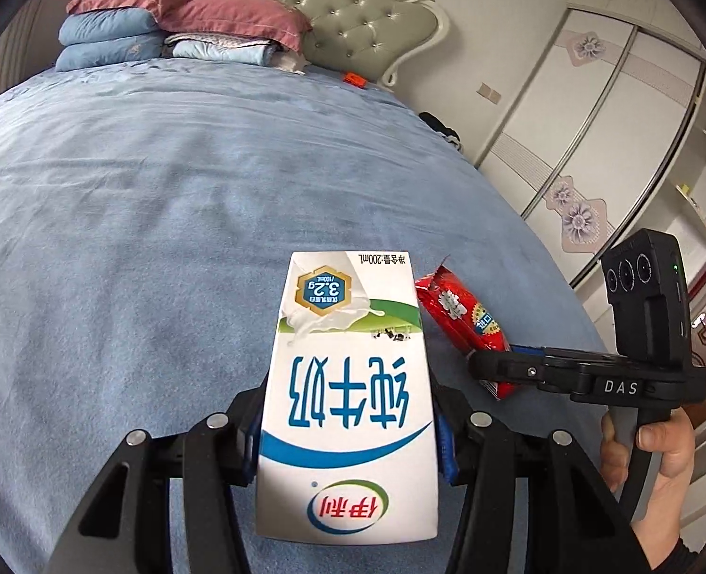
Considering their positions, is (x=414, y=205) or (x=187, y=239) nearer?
(x=187, y=239)

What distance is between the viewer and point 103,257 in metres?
0.121

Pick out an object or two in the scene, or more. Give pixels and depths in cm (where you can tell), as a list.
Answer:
- tufted headboard (362, 30)
- wrapper (466, 322): 16.5 cm
- blue bedspread (136, 237): 13.9 cm
- white milk carton (348, 393): 7.9 cm
- wardrobe (607, 143)

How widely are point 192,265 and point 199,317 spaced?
36mm

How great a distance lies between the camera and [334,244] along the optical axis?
0.678ft

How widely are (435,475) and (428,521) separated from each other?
13mm

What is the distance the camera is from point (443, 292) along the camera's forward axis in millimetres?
179

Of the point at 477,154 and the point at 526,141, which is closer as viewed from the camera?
the point at 526,141

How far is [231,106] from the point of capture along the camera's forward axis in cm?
35.6

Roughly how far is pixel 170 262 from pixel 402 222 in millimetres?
204

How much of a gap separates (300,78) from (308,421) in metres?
1.060

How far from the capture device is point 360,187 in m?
0.290

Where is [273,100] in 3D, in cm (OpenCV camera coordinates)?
(-14.6, -34.6, 44.3)

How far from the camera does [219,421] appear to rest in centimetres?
6.9

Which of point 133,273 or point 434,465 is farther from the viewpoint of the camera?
point 133,273

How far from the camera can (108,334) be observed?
97mm

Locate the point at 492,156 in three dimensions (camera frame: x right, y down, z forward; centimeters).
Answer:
(100.2, -94.1, 176.2)

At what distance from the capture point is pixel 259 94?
1.493 feet
